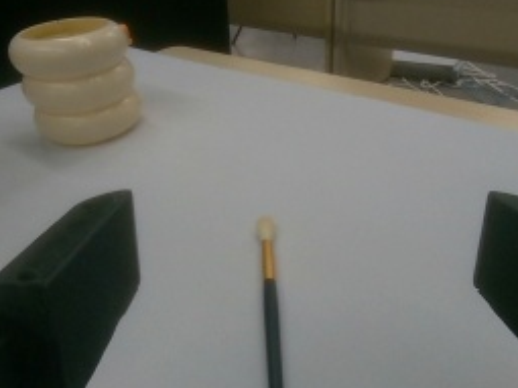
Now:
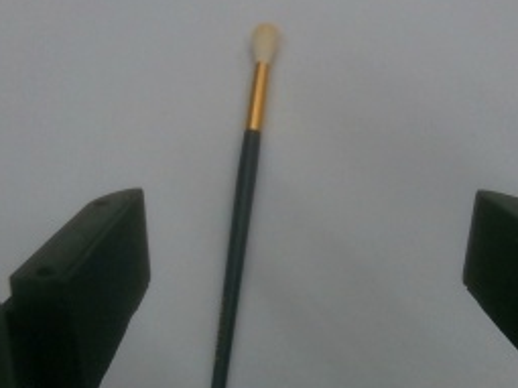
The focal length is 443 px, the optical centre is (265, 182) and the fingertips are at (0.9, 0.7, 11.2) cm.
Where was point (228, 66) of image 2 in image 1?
[241, 248]
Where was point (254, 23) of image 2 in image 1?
[256, 218]
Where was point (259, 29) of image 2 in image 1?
[259, 220]
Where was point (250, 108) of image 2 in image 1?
[264, 267]
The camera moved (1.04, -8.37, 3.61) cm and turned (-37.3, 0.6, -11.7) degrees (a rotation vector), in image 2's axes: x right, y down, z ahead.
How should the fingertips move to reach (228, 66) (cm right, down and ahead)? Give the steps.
Match in image 1: (241, 248)
Lens distortion: small
Without the rotation = (241, 248) rotated by (37.3, -0.6, 11.7) degrees = (251, -68)
Parallax in y = -68 − 66 = -134 px
Pixels from centre = -68 − 182 = -250 px
Depth = (focal length × move down − pixels from centre × move ahead) / parallax = (443 × (-8.37) − (-250) × 3.61) / (-134) = (-3707.91 − (-902.5)) / (-134) = -2805.41 / (-134) = 20.9 cm
Right of the camera = (x − centre x) × depth / focal length = (228 − 265) × 20.9 / 443 = -1.7 cm
Down from the camera = (y − centre y) × depth / focal length = (66 − 182) × 20.9 / 443 = -5.5 cm
Offset = (right, down, depth) − fingertips = (-1.7, -5.5, 20.9) − (0.9, 0.7, 11.2) = (-2.6, -6.2, 9.7) cm
If I closed now, would that point be between the fingertips? no
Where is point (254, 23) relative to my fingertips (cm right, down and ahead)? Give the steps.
Match in image 1: (256, 218)
Lens distortion: small
Without the rotation = (256, 218) rotated by (37.3, -0.6, 11.7) degrees = (275, -103)
Parallax in y = -103 − 23 = -126 px
Pixels from centre = -103 − 182 = -285 px
Depth = (focal length × move down − pixels from centre × move ahead) / parallax = (443 × (-8.37) − (-285) × 3.61) / (-126) = (-3707.91 − (-1028.85)) / (-126) = -2679.06 / (-126) = 21.3 cm
Right of the camera = (x − centre x) × depth / focal length = (254 − 265) × 21.3 / 443 = -0.5 cm
Down from the camera = (y − centre y) × depth / focal length = (23 − 182) × 21.3 / 443 = -7.6 cm
Offset = (right, down, depth) − fingertips = (-0.5, -7.6, 21.3) − (0.9, 0.7, 11.2) = (-1.4, -8.3, 10.1) cm
If I closed now, would that point be between the fingertips? no
